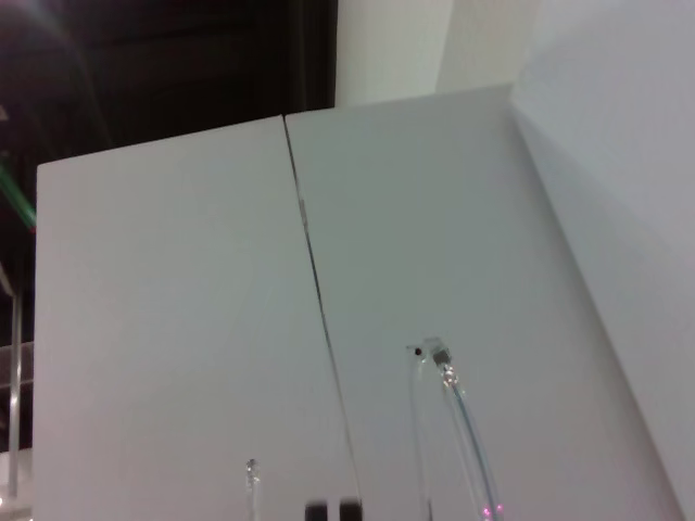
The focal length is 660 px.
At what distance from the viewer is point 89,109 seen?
3432 millimetres

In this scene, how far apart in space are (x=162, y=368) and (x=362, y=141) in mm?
441

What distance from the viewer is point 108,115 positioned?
348.3 cm

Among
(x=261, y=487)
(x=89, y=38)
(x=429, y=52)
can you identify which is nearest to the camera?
(x=261, y=487)

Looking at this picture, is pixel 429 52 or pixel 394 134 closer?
pixel 394 134

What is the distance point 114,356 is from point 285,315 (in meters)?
0.225

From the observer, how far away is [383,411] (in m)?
0.816

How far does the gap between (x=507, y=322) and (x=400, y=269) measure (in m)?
0.159

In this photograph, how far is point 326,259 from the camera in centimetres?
91.2

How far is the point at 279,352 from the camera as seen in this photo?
0.853 meters

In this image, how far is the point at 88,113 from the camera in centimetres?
345.7

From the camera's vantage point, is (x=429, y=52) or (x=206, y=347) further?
(x=429, y=52)

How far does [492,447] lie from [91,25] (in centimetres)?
295.0

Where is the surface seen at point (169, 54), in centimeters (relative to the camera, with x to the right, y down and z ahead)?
(-90.4, -101.5, 324.1)

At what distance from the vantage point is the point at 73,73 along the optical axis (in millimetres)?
3241

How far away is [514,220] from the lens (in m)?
0.940

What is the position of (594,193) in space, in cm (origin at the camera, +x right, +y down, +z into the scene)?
(30.2, -8.6, 83.3)

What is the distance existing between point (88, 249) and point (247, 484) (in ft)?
1.346

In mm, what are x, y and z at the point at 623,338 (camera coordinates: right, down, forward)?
(336, 95, 829)

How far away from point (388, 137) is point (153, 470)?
57.1 centimetres

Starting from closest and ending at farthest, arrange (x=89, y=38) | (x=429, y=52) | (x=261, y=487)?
1. (x=261, y=487)
2. (x=429, y=52)
3. (x=89, y=38)

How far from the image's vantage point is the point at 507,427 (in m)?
0.809
